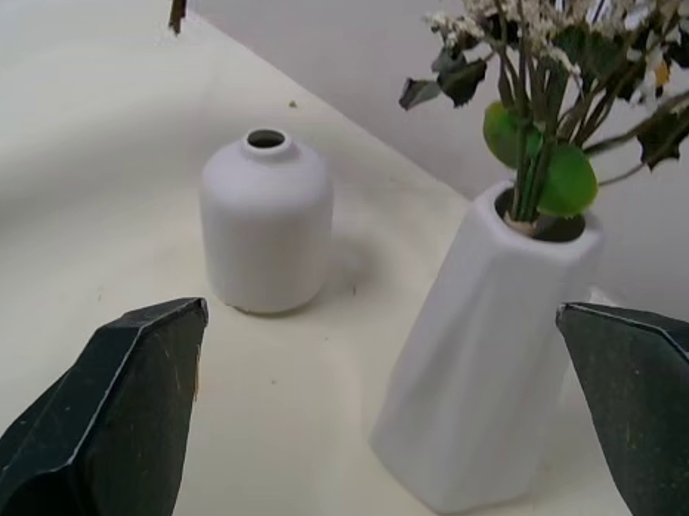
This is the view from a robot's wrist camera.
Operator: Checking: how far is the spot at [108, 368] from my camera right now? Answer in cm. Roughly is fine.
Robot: ~7 centimeters
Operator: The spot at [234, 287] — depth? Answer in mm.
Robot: ~321 millimeters
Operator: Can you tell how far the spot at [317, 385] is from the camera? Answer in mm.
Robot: ~305 millimeters
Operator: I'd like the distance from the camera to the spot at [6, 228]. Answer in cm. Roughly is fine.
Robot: ~37 centimeters
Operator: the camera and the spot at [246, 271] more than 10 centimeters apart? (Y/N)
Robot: Y
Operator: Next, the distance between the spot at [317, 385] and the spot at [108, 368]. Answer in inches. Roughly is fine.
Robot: ~10 inches
